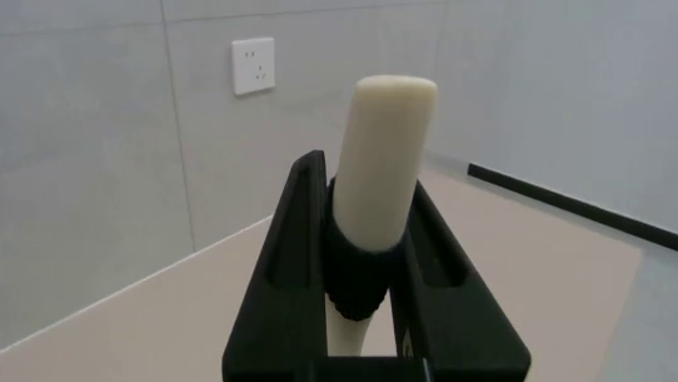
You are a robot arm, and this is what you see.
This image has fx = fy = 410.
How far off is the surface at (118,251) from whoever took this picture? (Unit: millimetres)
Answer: Approximately 595 mm
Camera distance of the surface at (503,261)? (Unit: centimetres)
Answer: Approximately 79.6 cm
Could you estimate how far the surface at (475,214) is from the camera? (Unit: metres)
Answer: Approximately 0.947 m
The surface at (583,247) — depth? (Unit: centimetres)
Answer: Approximately 86.6 cm
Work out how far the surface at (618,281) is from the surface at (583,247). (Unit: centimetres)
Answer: Approximately 11.7 cm
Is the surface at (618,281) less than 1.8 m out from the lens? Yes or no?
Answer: Yes
